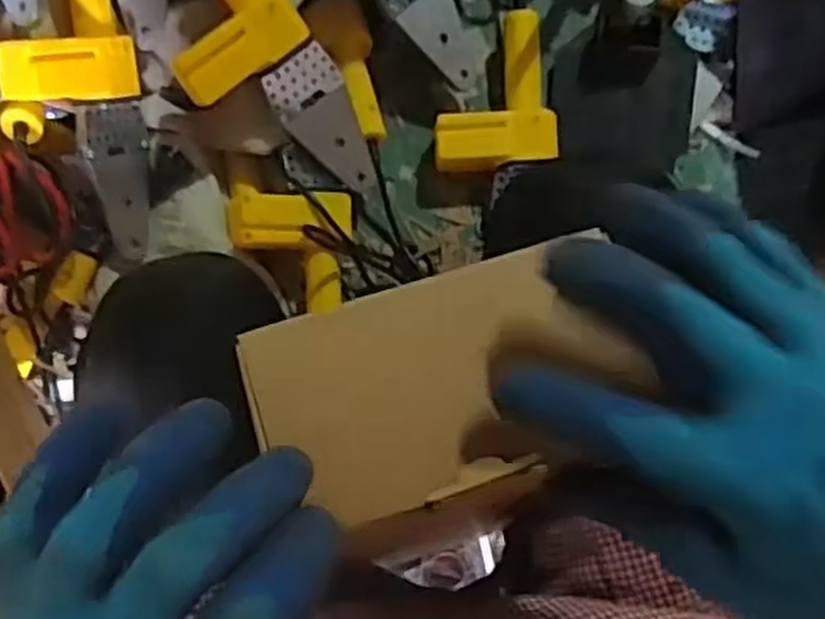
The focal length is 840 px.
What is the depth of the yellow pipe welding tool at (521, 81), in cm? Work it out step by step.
Edge pixels: (504, 12), (504, 166)
True size parallel to the image plane ≈ 14.6 cm
Apparent size = 166 - 12 = 154 px
Depth = focal length * true size / apparent size = 840 * 14.6 / 154 = 79.6 cm
